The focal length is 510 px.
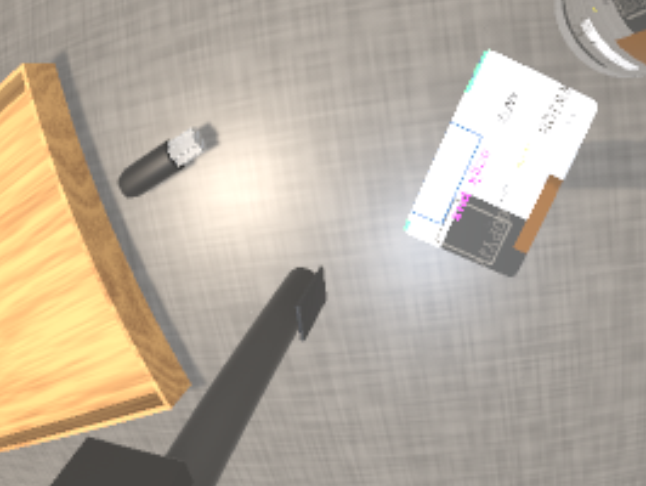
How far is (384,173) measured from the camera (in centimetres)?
21.7

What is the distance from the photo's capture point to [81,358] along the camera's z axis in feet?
0.946

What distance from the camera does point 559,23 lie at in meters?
0.178

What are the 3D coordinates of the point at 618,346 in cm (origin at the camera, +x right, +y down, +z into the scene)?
(13.7, 5.1, 21.1)

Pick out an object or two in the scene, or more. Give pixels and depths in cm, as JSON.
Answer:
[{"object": "card", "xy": [501, 164], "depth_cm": 20.3}, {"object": "tray", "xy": [15, 283], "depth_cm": 28.8}, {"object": "plug", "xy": [161, 164], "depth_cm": 22.8}]

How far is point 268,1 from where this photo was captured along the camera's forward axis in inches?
8.27

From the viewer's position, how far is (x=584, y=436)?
228mm

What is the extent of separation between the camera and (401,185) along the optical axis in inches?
8.54

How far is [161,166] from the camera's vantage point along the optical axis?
228mm

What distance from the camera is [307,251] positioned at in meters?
0.236

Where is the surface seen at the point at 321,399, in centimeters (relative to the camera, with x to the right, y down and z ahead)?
(-0.3, 7.9, 25.6)
